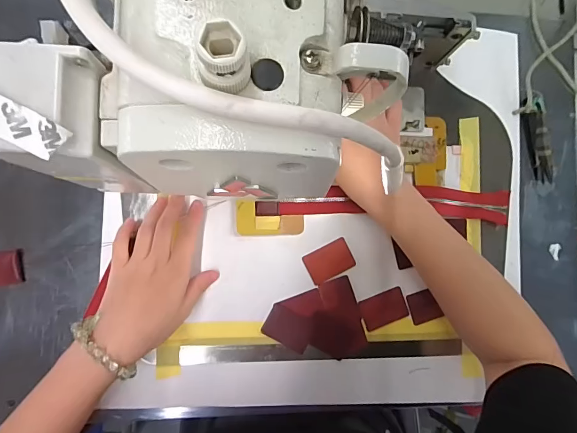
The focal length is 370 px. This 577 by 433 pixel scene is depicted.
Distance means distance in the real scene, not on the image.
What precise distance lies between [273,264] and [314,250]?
0.156ft

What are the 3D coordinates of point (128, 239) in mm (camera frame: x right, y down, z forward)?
(-152, 22, 354)

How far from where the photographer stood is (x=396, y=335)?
0.408 m

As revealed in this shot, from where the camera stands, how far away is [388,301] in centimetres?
40.6

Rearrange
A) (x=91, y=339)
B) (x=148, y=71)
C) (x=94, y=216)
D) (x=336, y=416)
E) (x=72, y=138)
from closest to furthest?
1. (x=148, y=71)
2. (x=72, y=138)
3. (x=91, y=339)
4. (x=94, y=216)
5. (x=336, y=416)

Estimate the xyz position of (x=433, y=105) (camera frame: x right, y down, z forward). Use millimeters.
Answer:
(172, -131, 436)

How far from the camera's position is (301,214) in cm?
40.1

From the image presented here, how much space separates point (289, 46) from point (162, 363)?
349 mm

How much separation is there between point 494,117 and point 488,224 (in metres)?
0.128

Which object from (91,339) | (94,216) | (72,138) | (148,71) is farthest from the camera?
(94,216)

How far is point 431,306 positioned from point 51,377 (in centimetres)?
37.0

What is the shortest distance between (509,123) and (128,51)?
44.9 centimetres

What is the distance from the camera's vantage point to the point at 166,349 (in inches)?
15.25

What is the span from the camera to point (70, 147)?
15.4cm

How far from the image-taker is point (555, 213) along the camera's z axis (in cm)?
43.4

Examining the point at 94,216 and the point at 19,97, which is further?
the point at 94,216

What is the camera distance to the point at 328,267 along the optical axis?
405 millimetres

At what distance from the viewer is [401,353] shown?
0.490 meters

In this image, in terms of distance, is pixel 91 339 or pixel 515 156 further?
pixel 515 156

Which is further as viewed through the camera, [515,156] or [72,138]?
[515,156]

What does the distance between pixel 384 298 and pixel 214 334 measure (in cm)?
18.8

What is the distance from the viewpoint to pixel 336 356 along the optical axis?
15.75 inches

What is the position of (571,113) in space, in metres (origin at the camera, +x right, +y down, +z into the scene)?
(0.348, -0.126, 0.449)
